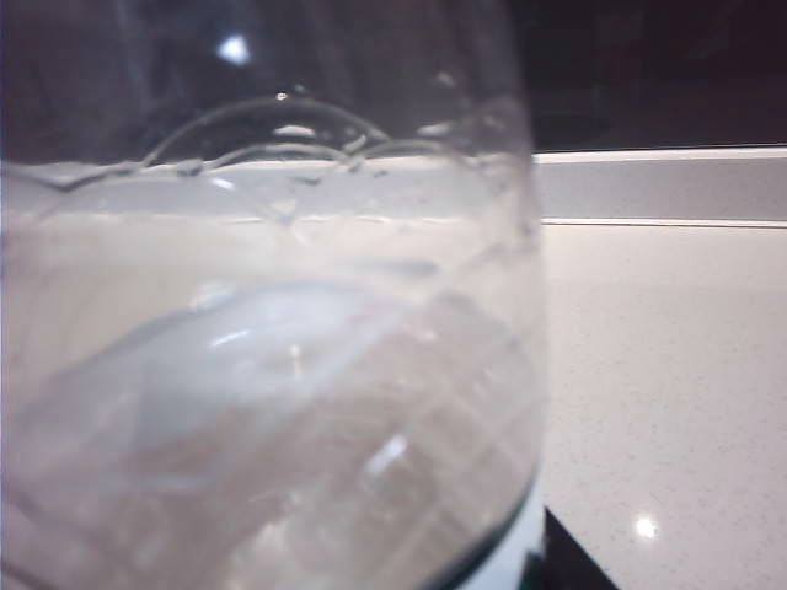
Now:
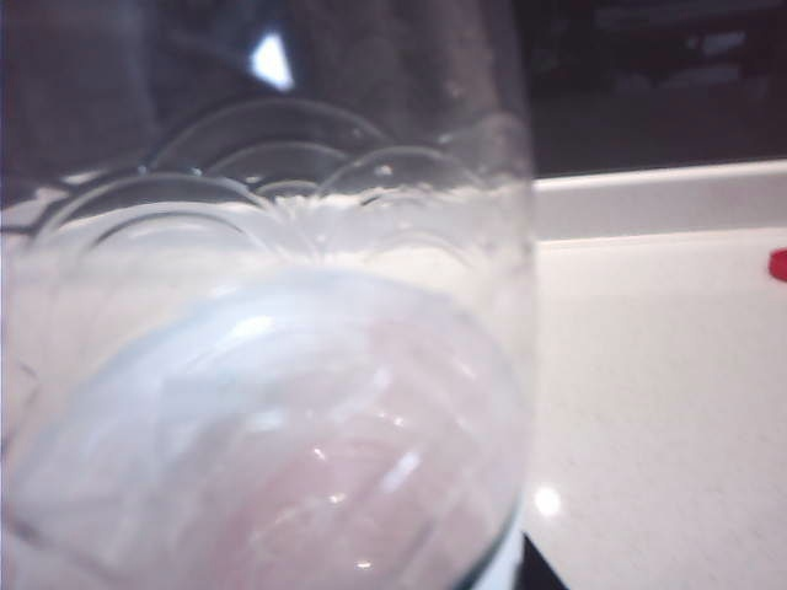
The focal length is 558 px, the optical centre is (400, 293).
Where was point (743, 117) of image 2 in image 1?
out of view
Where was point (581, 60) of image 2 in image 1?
out of view
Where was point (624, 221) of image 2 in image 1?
out of view
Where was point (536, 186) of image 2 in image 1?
[739, 156]
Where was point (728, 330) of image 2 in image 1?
out of view
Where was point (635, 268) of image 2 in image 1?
out of view
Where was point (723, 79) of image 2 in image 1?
out of view
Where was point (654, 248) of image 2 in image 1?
out of view
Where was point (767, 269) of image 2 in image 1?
out of view
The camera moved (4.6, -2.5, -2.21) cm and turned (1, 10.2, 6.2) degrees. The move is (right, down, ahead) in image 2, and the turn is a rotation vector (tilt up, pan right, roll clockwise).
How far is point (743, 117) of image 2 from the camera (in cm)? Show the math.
Match in image 1: out of view, so can't triangulate
Estimated depth ≈ 44.1 cm
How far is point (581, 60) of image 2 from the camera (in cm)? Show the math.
Match in image 1: out of view, so can't triangulate
Estimated depth ≈ 43.9 cm
